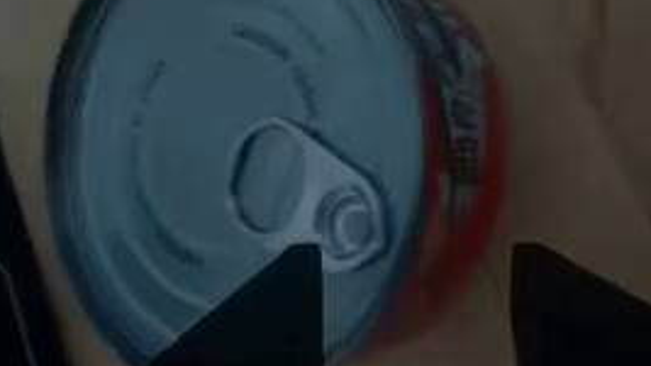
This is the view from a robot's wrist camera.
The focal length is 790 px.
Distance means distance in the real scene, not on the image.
- How far is the spot at (425, 330) away from the spot at (391, 352)? Round it. Tell me briefly.
- It's about 1 centimeter.
- Estimate how far from the lens the spot at (447, 203) is. Round it. Tell me briefly.
- 12 centimeters or so.
- i need the depth for the spot at (391, 352)
Round it. Tell me briefly.
- It's 15 centimeters away.
- Which is nearer in depth, the spot at (425, 330) or the spot at (379, 71)? Tell me briefly.
- It's the spot at (379, 71).
